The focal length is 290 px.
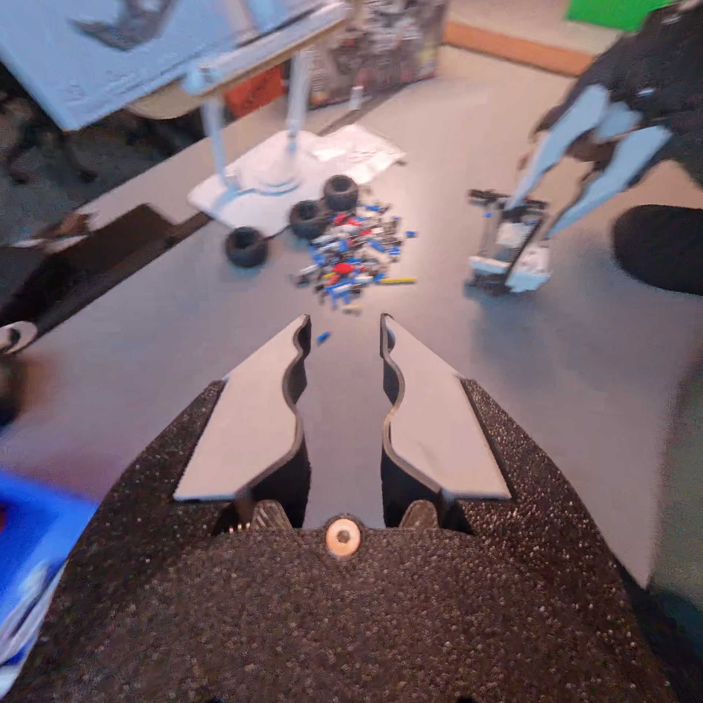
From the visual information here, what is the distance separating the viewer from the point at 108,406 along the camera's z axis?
29.2 cm

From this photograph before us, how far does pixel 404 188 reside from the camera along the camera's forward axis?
43.1cm

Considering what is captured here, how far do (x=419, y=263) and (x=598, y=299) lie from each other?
202mm

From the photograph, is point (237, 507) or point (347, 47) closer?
point (237, 507)

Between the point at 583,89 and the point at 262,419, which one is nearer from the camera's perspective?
the point at 262,419

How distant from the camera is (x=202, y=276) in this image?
1.205 feet

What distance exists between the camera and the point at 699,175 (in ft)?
0.95

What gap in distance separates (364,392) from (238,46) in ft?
1.11

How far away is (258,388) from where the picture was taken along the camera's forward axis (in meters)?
0.09

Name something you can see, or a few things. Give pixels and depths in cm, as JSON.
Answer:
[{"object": "lone blue pin", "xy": [323, 337], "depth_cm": 31.8}]

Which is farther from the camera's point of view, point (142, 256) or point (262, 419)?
point (142, 256)

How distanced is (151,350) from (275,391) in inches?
11.90

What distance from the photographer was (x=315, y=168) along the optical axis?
0.45 m

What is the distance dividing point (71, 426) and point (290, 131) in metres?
0.48

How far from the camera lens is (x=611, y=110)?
9.94 inches

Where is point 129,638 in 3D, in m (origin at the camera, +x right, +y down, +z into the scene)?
(-0.031, 0.040, 0.041)

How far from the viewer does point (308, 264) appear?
0.37 metres

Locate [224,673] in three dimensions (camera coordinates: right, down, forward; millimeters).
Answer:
(-16, 42, 38)
